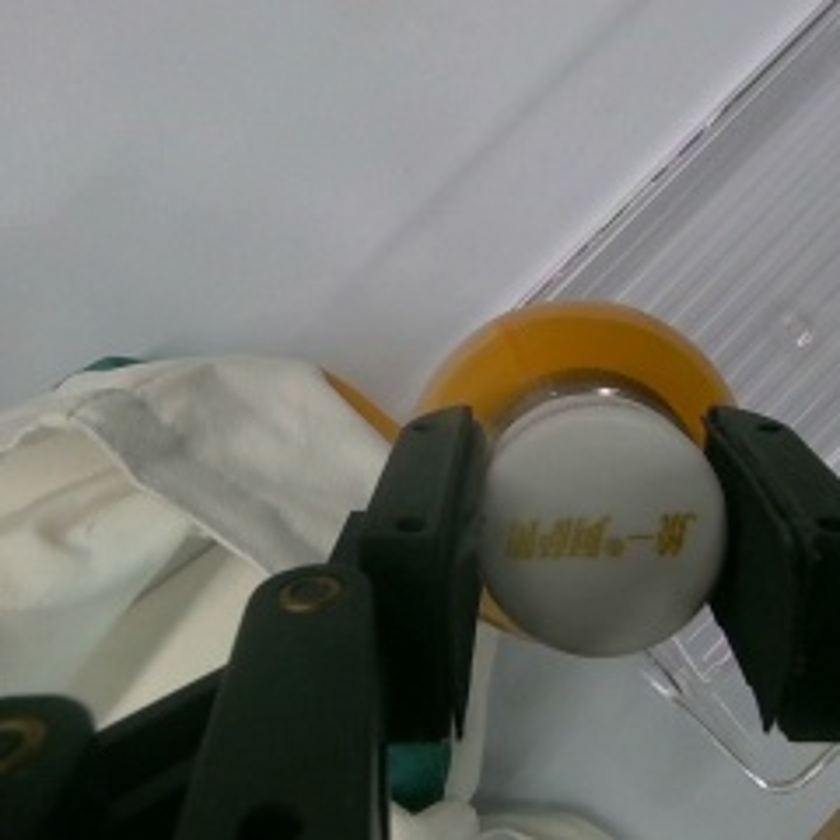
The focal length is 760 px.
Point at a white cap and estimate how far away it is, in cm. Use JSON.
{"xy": [603, 533], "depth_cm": 9.1}
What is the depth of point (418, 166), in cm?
27.8
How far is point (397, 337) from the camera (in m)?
0.280
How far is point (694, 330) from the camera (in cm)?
28.9
